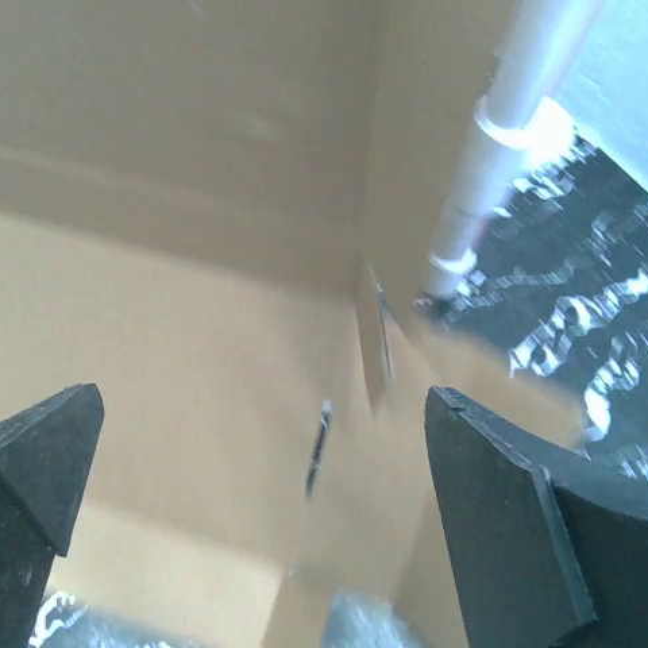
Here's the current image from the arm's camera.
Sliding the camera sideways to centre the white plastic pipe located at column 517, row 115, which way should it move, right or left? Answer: Right.
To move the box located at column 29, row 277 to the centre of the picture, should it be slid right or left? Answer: Right.
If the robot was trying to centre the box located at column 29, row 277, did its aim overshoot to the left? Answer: No.
